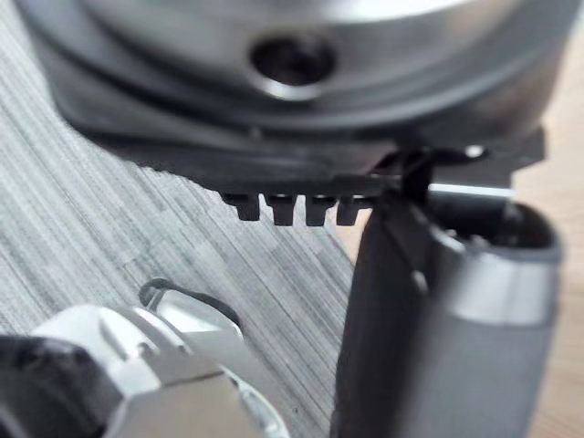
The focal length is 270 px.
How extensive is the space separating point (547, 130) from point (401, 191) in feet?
0.78

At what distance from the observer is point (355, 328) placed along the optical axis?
0.07 meters

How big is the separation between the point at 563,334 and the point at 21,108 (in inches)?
37.08

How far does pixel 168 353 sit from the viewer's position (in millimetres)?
92

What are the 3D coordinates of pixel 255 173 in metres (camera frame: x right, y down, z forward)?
(-0.011, -0.014, 0.061)

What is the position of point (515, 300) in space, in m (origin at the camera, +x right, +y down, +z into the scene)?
(0.031, 0.010, 0.040)

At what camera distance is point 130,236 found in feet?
1.82

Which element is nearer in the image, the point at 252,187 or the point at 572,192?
the point at 252,187

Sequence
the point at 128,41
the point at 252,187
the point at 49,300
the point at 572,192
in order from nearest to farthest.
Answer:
the point at 128,41, the point at 252,187, the point at 572,192, the point at 49,300

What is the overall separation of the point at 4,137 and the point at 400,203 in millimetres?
775

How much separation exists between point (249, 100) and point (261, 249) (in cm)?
58.6

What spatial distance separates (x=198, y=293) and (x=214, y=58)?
0.59 metres

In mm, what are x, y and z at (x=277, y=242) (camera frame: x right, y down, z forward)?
(-60, 18, 633)

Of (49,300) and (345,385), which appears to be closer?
(345,385)

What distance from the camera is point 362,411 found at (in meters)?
0.06

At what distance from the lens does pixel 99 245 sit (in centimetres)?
54.0

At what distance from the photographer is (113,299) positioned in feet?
1.76

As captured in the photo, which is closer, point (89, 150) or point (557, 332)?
point (557, 332)

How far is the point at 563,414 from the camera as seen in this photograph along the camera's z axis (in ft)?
1.14

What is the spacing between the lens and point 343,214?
12.8cm

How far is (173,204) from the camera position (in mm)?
581

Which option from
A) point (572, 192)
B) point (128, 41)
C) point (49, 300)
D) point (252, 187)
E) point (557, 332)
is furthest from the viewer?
point (49, 300)

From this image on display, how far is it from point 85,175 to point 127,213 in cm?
10.7
